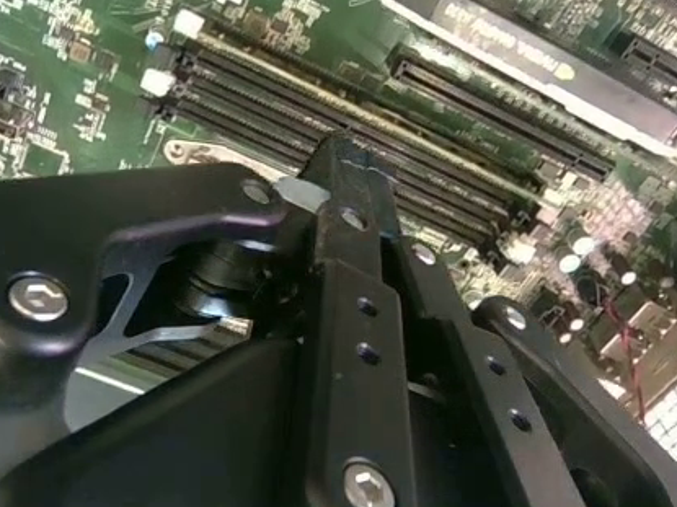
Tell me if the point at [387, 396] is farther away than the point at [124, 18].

No.

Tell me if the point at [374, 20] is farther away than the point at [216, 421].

Yes.

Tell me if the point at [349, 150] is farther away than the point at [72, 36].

No.

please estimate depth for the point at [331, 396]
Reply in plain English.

Estimated at 0.073 m.

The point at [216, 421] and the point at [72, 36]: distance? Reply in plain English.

That's roughly 0.191 m.

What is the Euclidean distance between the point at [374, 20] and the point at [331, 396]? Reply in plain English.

Estimated: 0.174 m.

